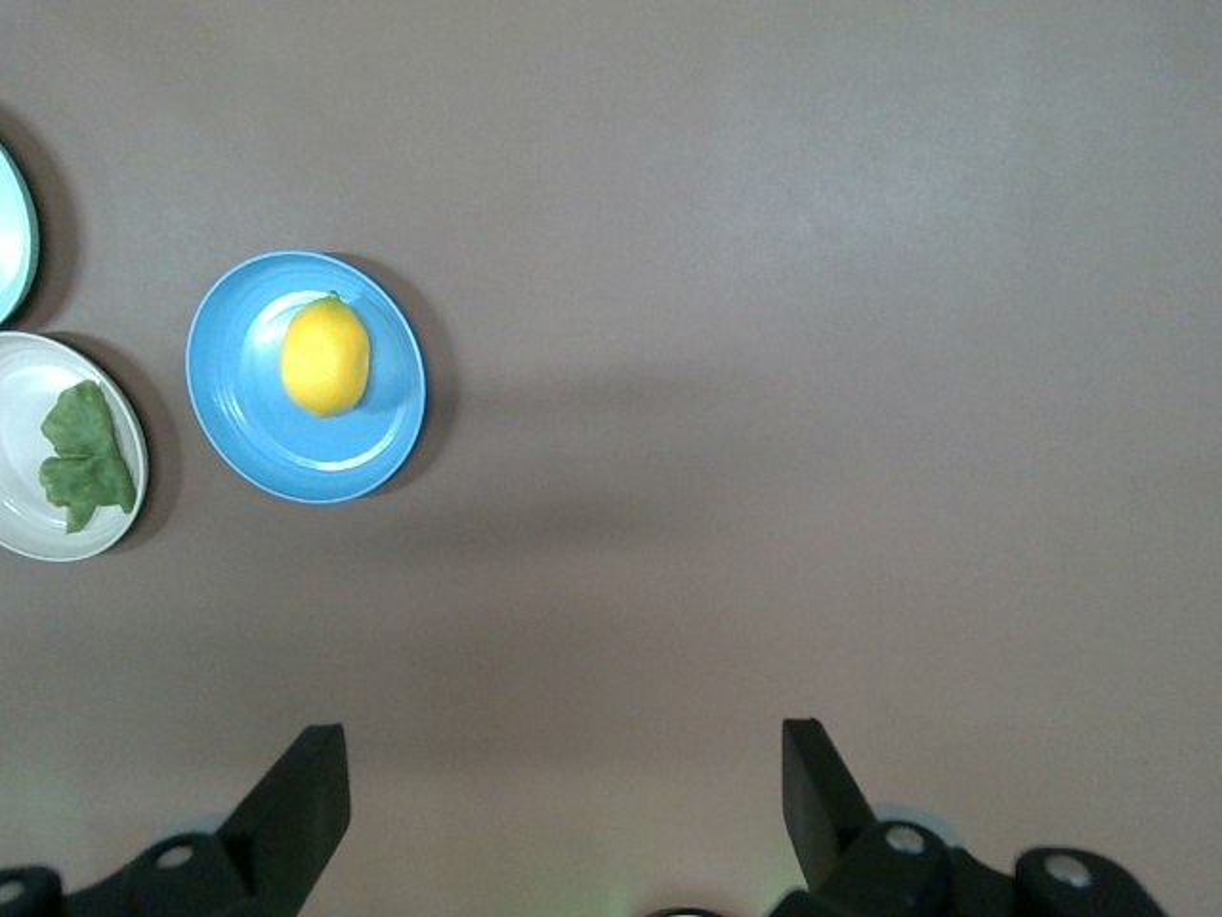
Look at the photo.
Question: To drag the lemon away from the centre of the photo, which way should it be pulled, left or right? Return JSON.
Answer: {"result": "left"}

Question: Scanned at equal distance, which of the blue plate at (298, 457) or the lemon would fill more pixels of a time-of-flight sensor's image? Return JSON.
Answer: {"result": "the blue plate"}

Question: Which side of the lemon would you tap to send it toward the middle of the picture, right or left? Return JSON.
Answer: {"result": "left"}

